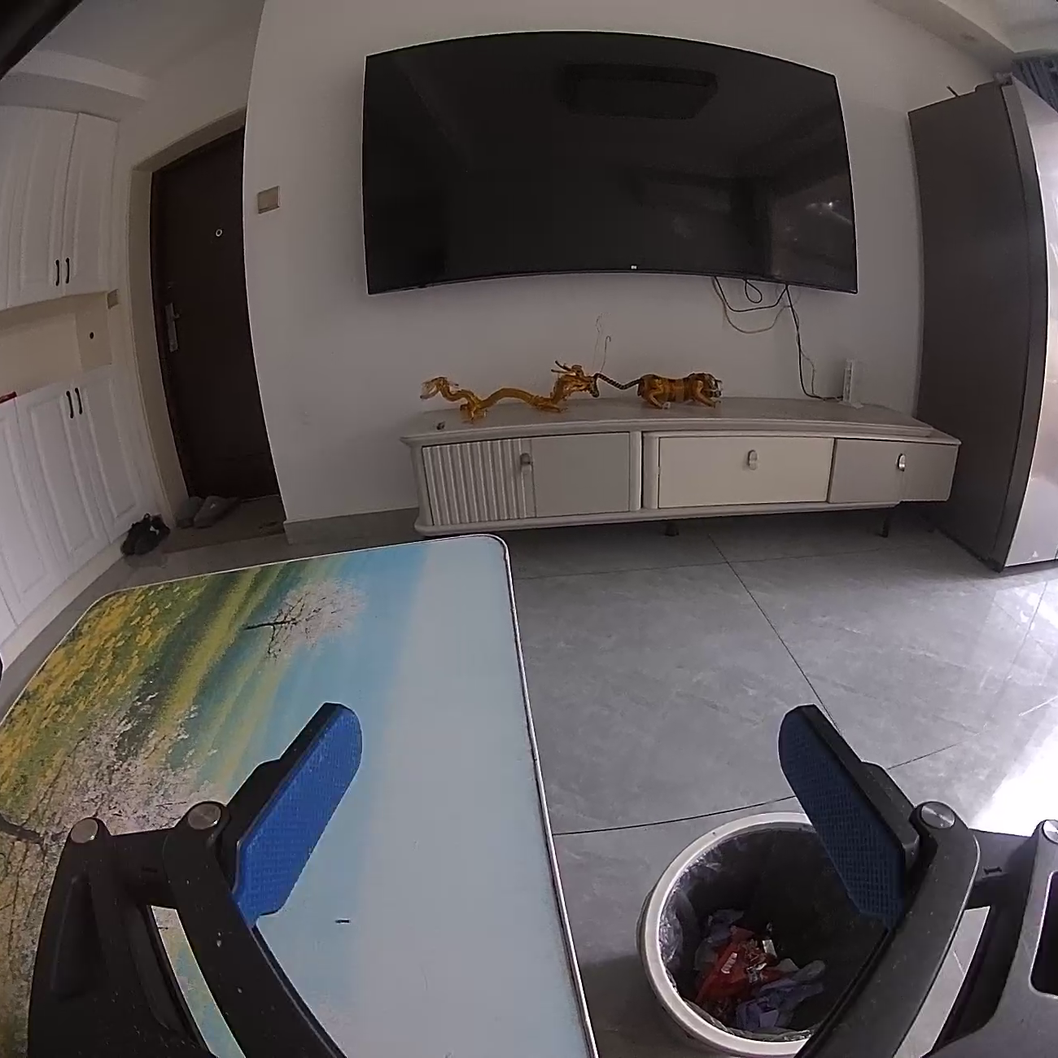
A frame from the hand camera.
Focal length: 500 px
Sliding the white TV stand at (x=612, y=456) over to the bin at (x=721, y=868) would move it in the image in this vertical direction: down.
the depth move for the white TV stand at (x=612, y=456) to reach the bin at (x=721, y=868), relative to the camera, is closer
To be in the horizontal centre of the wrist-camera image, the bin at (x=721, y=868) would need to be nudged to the left.
